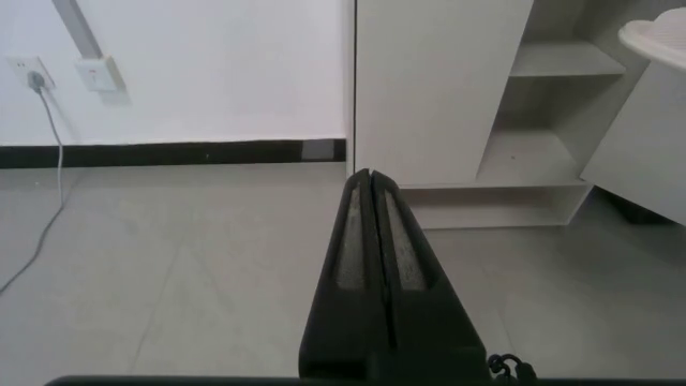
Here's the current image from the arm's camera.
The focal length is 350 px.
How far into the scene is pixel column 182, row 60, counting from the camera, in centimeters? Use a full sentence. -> Pixel column 182, row 60 appears at a camera distance of 81.2 centimetres.
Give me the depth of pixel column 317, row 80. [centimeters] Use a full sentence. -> In this image, the depth of pixel column 317, row 80 is roughly 85.3 centimetres.
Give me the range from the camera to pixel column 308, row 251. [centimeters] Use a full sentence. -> The camera is separated from pixel column 308, row 251 by 79.3 centimetres.
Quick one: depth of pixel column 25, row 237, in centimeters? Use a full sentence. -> The distance between the lens and pixel column 25, row 237 is 82.6 centimetres.
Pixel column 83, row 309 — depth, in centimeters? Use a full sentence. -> Pixel column 83, row 309 is at a depth of 69.7 centimetres.
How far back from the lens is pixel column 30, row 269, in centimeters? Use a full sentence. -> The distance from the camera to pixel column 30, row 269 is 76.5 centimetres.
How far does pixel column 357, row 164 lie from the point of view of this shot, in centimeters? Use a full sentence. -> The camera depth at pixel column 357, row 164 is 68.0 centimetres.
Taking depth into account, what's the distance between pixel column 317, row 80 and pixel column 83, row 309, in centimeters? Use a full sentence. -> Going straight from pixel column 317, row 80 to pixel column 83, row 309 covers 70.2 centimetres.
